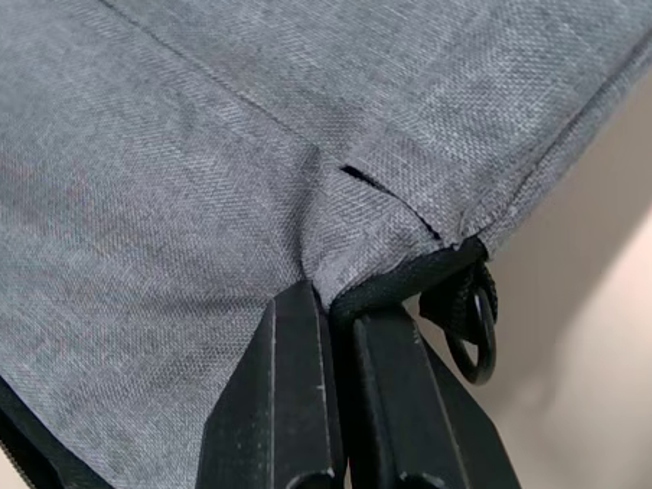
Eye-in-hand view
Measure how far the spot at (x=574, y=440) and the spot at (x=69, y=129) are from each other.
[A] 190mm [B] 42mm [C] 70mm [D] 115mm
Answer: [D]
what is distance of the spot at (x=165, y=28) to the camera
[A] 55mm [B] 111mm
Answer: [B]
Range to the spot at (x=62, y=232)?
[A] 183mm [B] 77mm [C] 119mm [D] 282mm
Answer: [C]
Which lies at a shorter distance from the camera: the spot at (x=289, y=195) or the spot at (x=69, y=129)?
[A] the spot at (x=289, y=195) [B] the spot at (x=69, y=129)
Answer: [A]
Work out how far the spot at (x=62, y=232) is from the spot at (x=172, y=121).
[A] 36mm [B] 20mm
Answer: [A]
